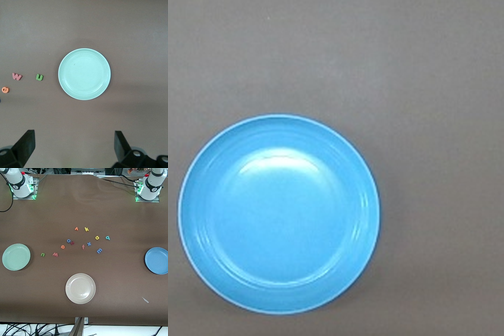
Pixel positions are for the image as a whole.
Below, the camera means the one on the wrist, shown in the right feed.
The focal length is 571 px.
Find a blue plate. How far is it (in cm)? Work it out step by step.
Location: (281, 214)
Endpoints: (179, 214), (379, 214)
Size in the image = 379 - 179 = 200 px
True size: about 19.7 cm
Depth = focal length * true size / size in the image = 571 * 19.7 / 200 = 56.2 cm
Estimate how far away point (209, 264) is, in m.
0.57
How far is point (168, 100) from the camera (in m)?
0.57
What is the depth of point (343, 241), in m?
0.57
